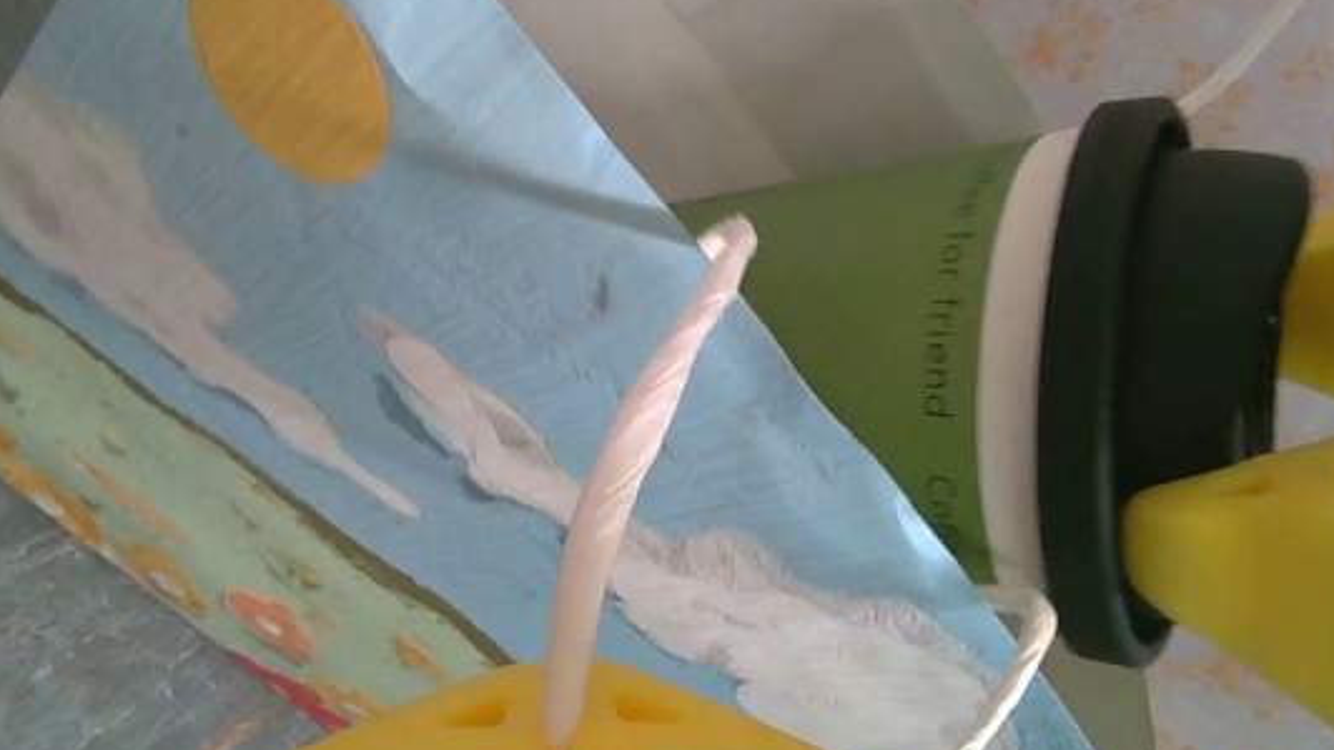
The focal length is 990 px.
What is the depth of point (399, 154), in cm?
12.5
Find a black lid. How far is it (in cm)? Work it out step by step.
Location: (1177, 242)
Endpoints: (1042, 366), (1273, 402)
Apparent span = sqrt((1273 - 1042)^2 + (402 - 366)^2) = 234 px
Real span ≈ 3.0 cm
Depth = focal length * real span / apparent span = 990 * 3.0 / 234 = 12.7 cm
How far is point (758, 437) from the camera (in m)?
0.128
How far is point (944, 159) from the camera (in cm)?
16.0
